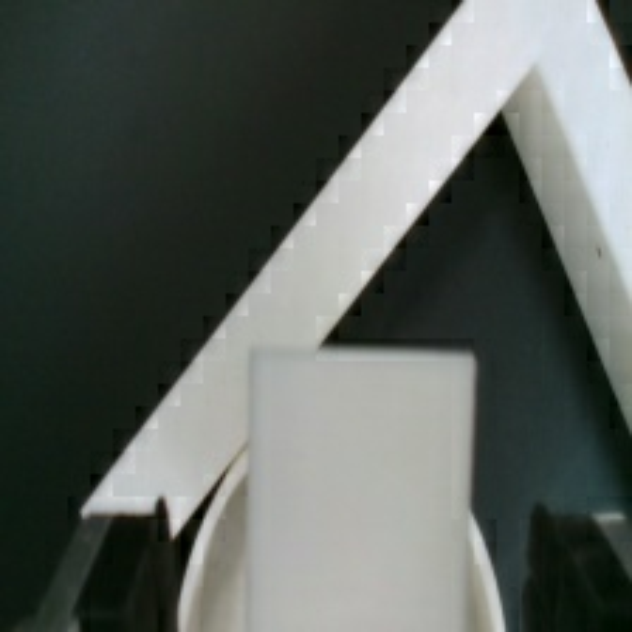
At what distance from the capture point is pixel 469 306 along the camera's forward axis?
6.34 inches

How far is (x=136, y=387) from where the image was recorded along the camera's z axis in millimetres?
163

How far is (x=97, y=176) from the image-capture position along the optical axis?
0.528 feet

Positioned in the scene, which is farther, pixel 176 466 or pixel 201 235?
pixel 201 235

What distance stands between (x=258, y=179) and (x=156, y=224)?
0.038 m

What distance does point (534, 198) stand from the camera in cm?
16.0

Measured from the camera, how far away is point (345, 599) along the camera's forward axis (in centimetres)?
9.1

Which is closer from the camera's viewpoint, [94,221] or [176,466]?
[176,466]

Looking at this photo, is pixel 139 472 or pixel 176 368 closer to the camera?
pixel 139 472

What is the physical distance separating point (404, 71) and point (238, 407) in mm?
88

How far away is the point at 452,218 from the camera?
16.0cm

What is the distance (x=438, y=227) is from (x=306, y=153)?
0.050m

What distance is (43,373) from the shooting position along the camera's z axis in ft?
0.534

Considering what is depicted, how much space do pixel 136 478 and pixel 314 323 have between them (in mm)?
58

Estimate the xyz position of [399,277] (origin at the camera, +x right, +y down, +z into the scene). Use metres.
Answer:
(0.028, -0.007, 0.161)

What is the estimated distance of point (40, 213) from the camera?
16.1cm

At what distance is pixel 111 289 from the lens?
0.162 metres

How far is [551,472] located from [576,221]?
0.053 meters

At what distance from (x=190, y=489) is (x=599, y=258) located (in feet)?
0.428

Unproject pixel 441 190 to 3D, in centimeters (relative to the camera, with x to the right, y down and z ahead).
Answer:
(4.3, -2.4, 16.0)

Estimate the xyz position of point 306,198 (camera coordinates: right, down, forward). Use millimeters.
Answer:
(-5, -23, 160)
